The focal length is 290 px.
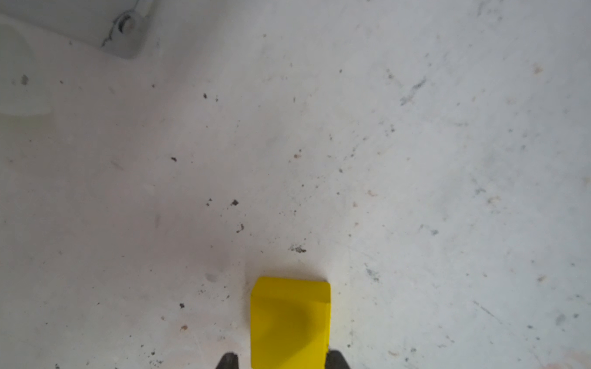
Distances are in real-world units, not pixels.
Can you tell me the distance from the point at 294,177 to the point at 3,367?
0.180 metres

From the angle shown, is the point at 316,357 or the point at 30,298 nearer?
the point at 316,357

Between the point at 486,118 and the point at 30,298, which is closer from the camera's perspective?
the point at 486,118

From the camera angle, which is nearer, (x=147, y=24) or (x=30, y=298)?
(x=147, y=24)

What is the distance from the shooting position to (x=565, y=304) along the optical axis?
11.1 cm

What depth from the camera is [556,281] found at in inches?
4.34

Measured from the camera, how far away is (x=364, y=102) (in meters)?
0.106

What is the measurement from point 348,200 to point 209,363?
94mm

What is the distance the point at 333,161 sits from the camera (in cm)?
11.0

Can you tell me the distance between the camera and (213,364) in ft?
0.422

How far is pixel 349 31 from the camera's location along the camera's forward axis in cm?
10.3

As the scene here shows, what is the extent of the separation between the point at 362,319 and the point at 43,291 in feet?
0.483

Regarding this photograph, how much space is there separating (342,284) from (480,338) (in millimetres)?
58

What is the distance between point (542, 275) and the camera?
0.362ft

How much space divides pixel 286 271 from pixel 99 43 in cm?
9.8

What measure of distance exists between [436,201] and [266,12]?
0.283 feet

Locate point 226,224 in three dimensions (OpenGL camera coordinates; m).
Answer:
(-0.028, -0.015, -0.117)

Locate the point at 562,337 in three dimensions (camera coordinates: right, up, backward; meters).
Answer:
(0.101, -0.055, -0.113)

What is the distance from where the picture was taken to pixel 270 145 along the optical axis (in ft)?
0.364

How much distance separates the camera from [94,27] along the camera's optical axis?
88 mm

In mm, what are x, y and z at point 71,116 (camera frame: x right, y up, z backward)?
(-90, 25, -116)
